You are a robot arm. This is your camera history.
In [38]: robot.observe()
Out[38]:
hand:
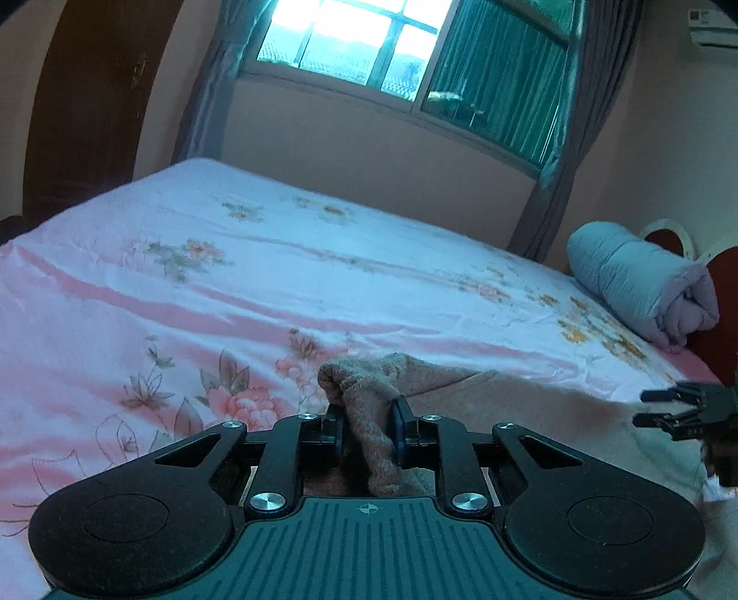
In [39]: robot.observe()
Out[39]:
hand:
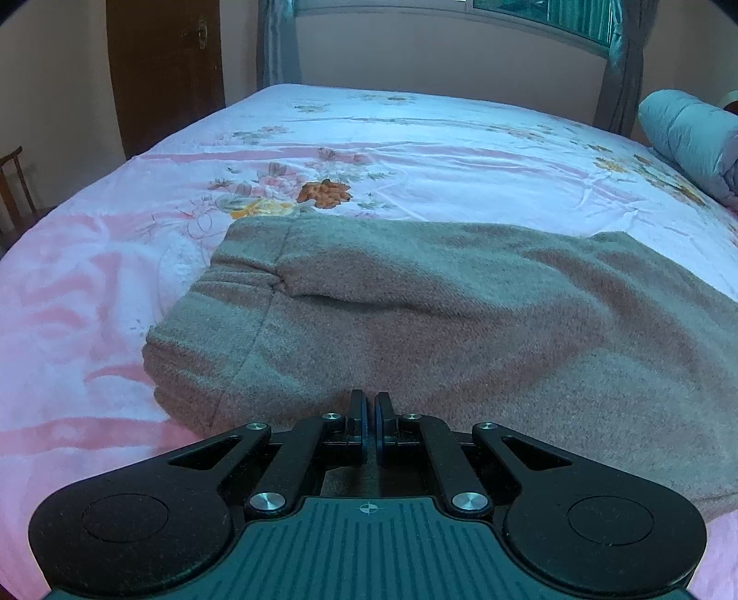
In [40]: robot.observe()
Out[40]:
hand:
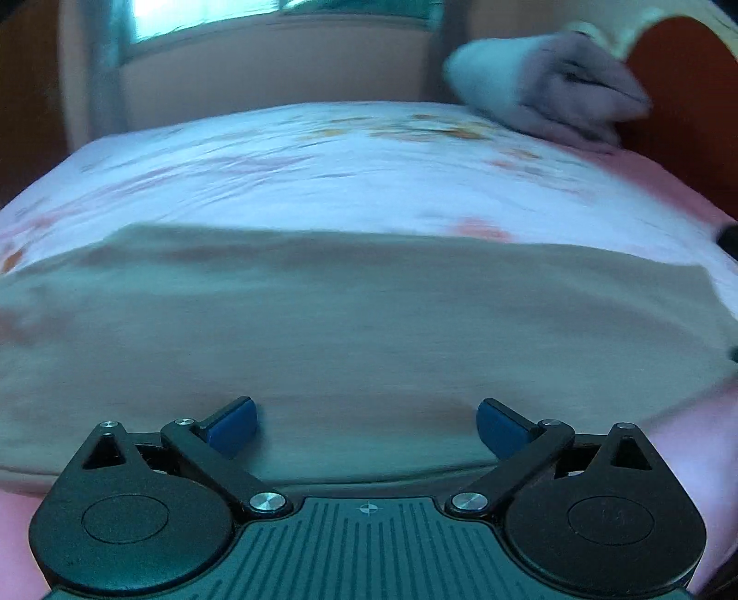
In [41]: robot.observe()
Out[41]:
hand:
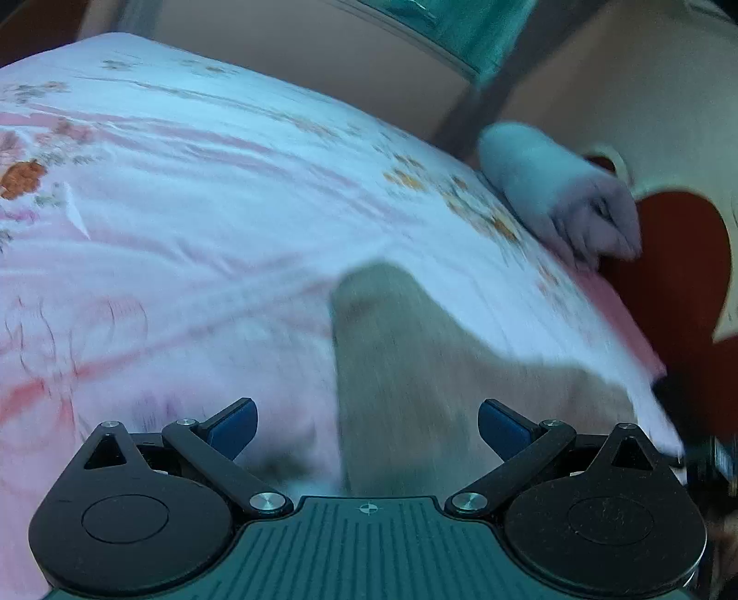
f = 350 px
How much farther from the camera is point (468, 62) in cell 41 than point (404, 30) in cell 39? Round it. 8 inches
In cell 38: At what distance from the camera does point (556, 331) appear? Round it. ~21 inches
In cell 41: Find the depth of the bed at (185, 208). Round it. ~10 inches
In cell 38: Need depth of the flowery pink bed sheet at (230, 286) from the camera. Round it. ~12 inches
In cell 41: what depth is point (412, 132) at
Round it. ~61 inches
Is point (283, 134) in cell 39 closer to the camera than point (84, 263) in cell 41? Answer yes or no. no
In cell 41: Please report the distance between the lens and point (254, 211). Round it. ~12 inches
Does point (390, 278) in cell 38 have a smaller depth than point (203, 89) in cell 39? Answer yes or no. yes
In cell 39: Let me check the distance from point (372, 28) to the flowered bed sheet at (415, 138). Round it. ~48 inches
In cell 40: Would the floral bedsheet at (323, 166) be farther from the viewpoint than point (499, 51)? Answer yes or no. no
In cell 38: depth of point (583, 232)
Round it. ~45 inches
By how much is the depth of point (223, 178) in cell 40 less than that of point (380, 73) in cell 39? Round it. 34 inches
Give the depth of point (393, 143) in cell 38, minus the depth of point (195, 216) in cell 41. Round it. 43 inches
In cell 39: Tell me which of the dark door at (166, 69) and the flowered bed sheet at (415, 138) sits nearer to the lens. the flowered bed sheet
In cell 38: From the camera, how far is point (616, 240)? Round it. ~39 inches
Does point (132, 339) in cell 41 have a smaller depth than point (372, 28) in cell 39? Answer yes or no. yes
